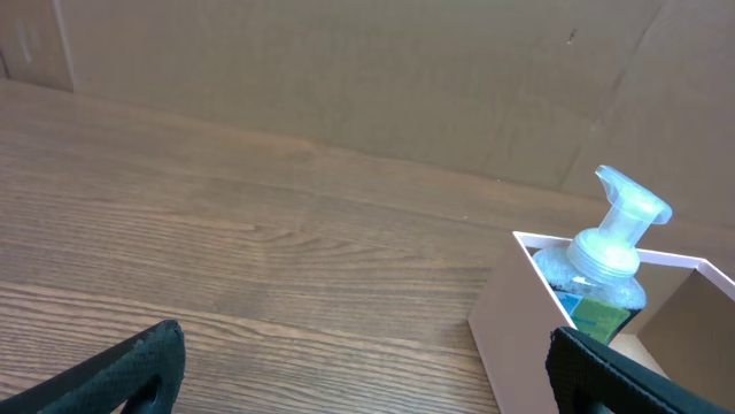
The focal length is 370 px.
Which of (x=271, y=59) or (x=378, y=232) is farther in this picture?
(x=271, y=59)

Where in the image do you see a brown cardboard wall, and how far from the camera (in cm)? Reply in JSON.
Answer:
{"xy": [346, 69], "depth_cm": 54.5}

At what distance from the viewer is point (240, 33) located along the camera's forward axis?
52.0 cm

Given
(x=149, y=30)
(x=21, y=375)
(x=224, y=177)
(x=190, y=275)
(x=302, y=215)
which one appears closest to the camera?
(x=21, y=375)

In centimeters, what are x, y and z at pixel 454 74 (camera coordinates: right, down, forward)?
(12.5, -19.8, 54.9)

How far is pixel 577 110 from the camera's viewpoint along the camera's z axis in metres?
0.578

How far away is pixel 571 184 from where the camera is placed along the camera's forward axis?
65.0 cm

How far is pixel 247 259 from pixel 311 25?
0.344 m

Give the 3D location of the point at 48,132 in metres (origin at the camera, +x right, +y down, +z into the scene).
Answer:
(-0.403, -0.095, 0.464)

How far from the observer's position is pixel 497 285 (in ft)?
0.983

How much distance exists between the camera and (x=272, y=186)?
47.0 cm

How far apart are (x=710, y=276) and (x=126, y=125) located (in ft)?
2.251

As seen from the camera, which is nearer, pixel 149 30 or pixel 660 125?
pixel 149 30

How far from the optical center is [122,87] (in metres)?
0.562

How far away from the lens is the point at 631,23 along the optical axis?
511mm

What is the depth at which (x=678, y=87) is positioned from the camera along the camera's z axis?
0.558 metres

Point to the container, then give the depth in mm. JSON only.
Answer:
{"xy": [505, 311], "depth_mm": 283}

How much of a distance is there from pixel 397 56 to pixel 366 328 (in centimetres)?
39.1

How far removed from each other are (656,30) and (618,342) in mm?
440
